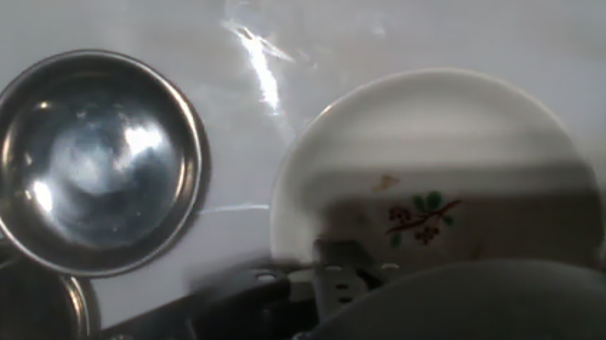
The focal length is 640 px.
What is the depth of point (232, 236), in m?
0.228
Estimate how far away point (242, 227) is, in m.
0.228
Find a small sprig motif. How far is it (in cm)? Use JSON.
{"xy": [420, 220], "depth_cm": 20.8}
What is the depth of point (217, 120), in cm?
23.1
